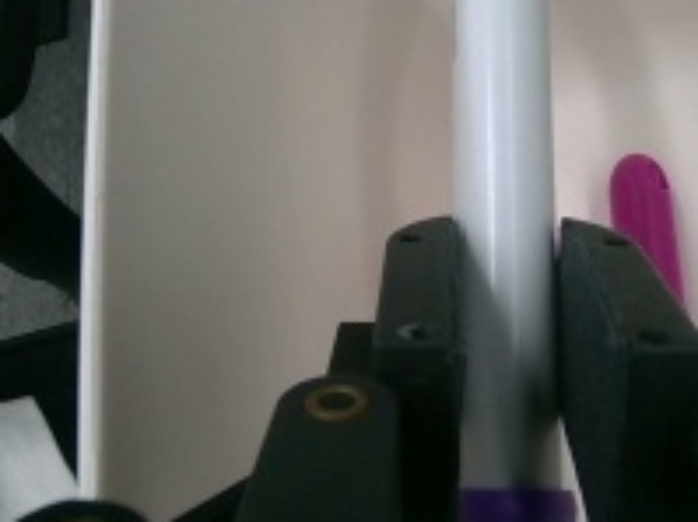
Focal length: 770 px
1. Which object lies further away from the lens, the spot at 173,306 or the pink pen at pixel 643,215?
the pink pen at pixel 643,215
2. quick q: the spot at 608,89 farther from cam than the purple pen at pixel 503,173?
yes
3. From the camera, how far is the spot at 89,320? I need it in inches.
3.1 inches
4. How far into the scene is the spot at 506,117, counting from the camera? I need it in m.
0.102 metres
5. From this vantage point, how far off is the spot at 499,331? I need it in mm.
93 millimetres
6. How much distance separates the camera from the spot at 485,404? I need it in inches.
3.6 inches
